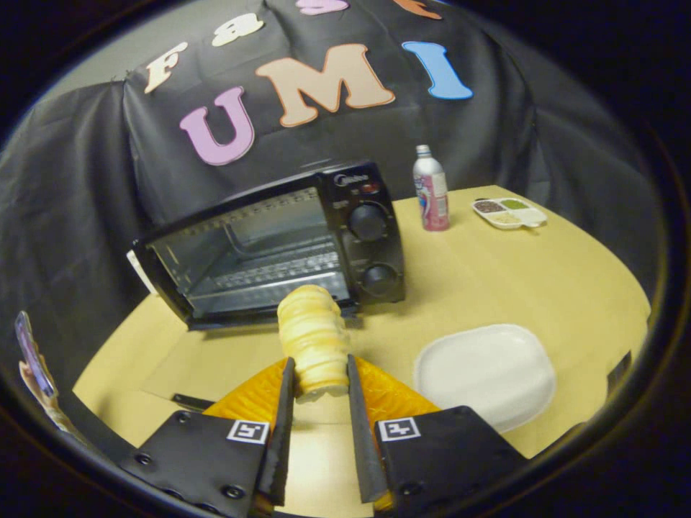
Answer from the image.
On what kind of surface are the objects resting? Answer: A light tan tabletop
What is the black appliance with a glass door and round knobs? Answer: A toaster oven
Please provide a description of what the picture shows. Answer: A two-fingered gripper holds a pale yellow, ridged object in front of a black toaster oven on a table, with a white plate, a bottle and a divided dish nearby and colorful letters on a dark cloth behind.
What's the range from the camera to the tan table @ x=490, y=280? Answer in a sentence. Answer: The tan table @ x=490, y=280 sits 0.294 m from the camera.
